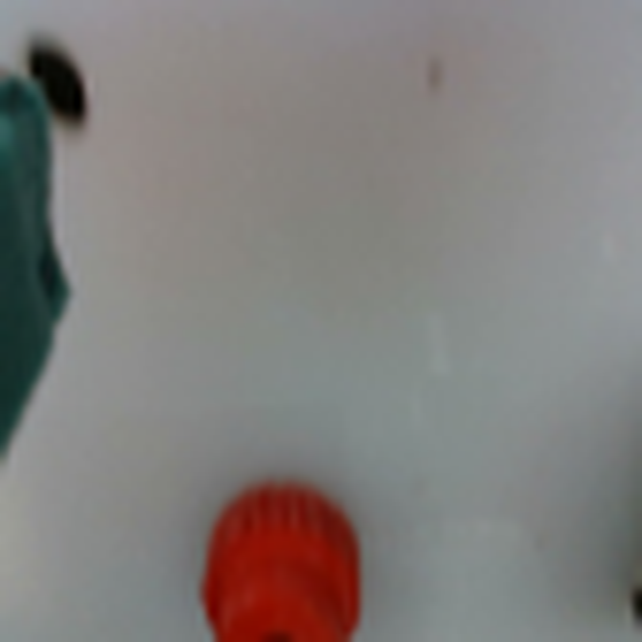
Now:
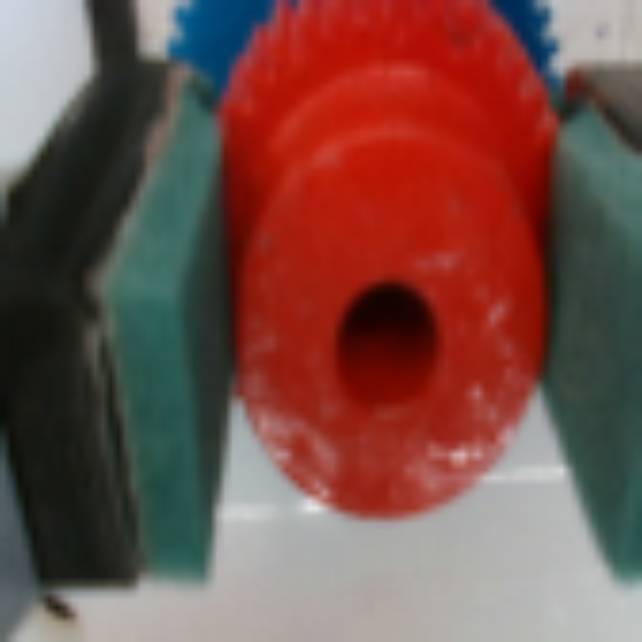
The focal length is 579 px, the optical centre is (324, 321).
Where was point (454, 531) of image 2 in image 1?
out of view
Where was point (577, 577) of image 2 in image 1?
out of view
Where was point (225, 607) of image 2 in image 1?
out of view
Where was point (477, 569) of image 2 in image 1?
out of view
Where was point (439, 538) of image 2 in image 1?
out of view
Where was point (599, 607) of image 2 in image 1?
out of view
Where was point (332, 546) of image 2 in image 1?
out of view
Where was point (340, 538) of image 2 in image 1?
out of view
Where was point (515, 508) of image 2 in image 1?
out of view
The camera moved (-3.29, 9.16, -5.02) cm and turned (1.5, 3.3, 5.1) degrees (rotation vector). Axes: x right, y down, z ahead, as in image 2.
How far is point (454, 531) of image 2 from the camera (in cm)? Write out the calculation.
In image 1: out of view, so can't triangulate
Depth ≈ 33.9 cm
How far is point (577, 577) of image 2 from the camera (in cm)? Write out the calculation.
In image 1: out of view, so can't triangulate
Depth ≈ 36.3 cm
